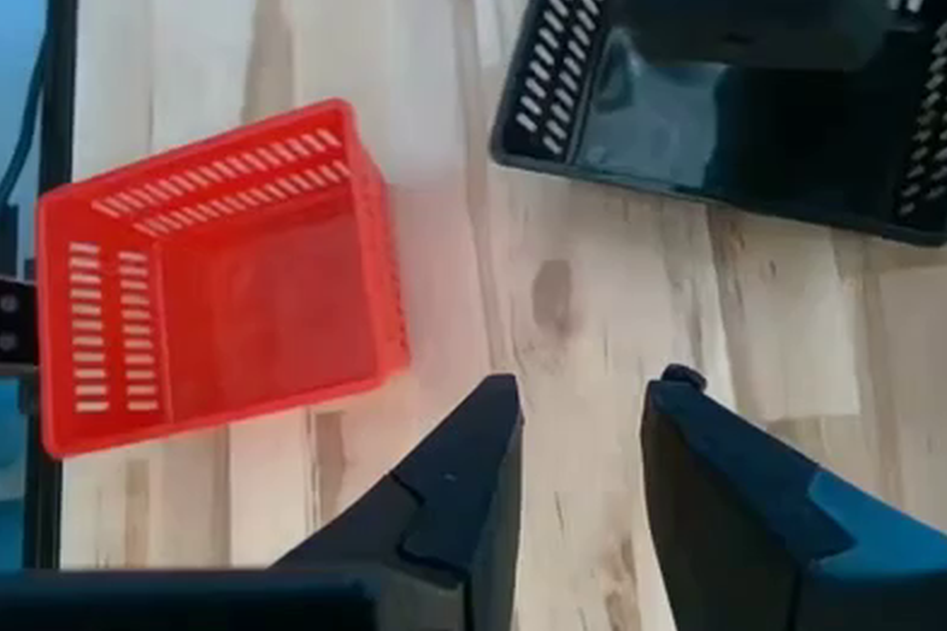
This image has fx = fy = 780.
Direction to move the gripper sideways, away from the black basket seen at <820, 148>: left.
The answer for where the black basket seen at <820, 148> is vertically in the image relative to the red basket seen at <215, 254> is up.
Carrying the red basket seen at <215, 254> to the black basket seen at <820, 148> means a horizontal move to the right in the frame.
